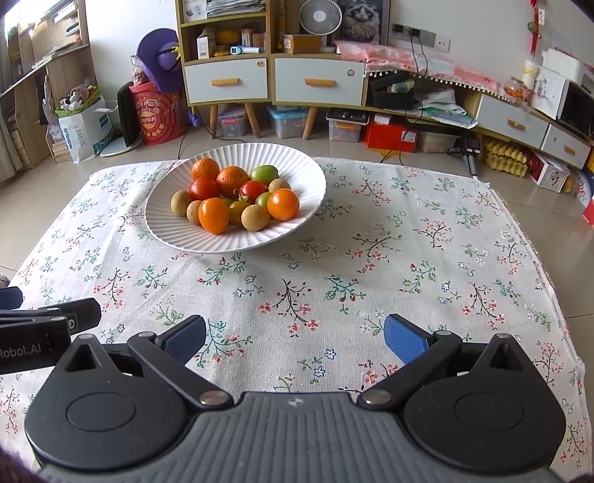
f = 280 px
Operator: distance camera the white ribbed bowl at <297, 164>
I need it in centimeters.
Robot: about 34.0 centimeters
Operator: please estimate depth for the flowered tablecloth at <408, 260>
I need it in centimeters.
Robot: about 28.2 centimeters
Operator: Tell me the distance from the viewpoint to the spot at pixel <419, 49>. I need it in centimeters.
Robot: about 87.7 centimeters
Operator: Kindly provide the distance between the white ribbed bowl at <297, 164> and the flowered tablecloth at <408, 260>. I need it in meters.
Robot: about 0.180 meters
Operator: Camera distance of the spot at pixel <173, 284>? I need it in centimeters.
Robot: about 26.4 centimeters
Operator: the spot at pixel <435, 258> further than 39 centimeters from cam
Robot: no
